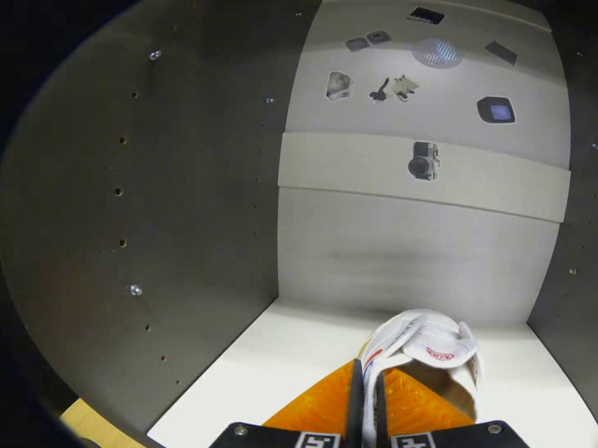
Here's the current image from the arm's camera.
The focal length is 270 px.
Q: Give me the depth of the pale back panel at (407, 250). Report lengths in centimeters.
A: 27.6
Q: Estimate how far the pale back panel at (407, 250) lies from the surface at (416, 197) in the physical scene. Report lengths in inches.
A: 2.7
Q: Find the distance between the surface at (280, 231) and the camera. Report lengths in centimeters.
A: 32.8
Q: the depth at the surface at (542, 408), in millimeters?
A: 92
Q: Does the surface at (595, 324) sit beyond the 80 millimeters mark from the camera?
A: Yes
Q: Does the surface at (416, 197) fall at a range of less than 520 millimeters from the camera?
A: Yes
